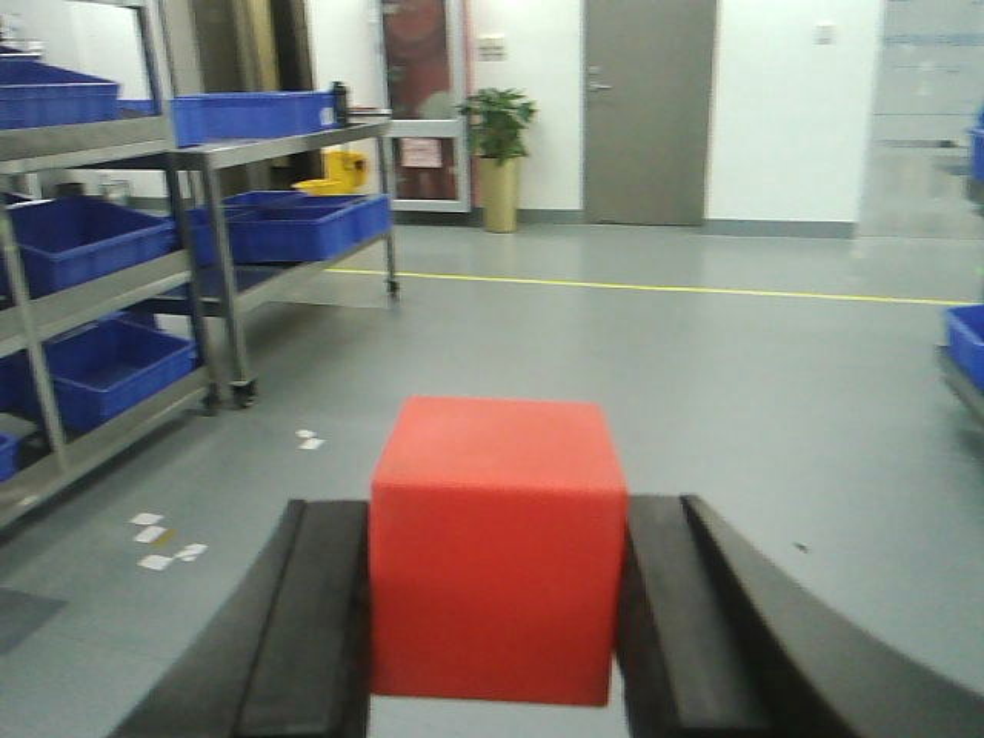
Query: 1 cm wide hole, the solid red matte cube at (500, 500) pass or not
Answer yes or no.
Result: No
